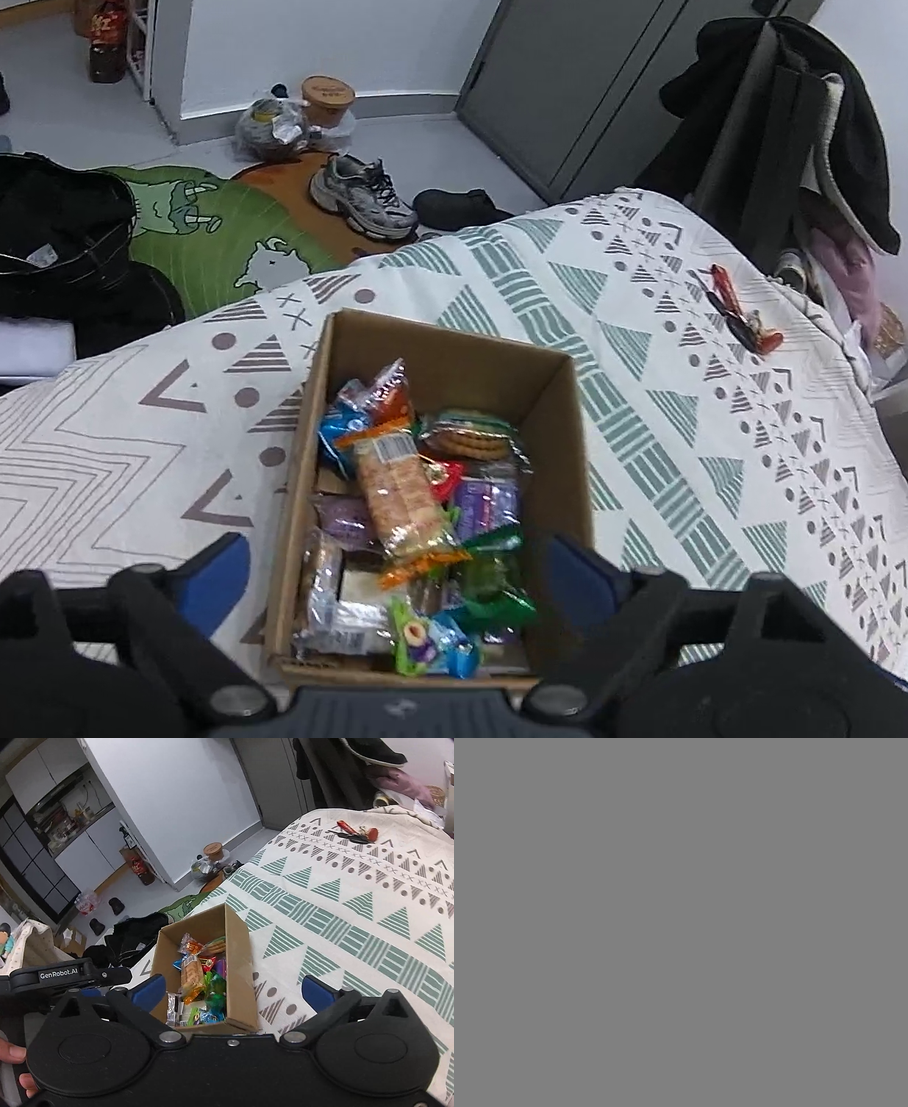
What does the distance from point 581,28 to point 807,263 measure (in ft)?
2.974

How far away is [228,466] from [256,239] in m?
0.839

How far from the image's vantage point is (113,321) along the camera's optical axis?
2.501 ft

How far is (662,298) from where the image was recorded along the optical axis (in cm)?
60.8

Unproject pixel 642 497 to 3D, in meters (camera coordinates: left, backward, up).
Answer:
(-0.161, -0.435, -0.105)

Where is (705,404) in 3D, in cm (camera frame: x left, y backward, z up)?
(-26.8, -53.7, -3.3)

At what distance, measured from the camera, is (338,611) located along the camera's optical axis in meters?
0.259

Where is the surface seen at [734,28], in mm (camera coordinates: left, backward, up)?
(-541, -779, 642)

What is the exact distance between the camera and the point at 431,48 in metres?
1.419

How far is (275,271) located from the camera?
1.015 meters

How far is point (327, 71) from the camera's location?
1.281 meters

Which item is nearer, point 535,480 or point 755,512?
point 535,480

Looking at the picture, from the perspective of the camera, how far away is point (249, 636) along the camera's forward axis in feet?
0.880

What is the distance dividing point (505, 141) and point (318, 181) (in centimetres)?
71.6

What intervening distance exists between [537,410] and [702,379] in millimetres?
284

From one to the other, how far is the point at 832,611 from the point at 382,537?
495mm

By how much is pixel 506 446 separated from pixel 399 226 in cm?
88.8

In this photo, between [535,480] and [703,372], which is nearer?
[535,480]

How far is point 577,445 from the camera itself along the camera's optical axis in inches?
12.14

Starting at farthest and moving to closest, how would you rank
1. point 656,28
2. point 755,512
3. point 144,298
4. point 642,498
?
point 656,28
point 144,298
point 755,512
point 642,498

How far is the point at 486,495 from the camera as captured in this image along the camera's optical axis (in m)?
0.338

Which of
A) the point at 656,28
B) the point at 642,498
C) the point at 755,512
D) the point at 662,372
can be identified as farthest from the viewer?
the point at 656,28
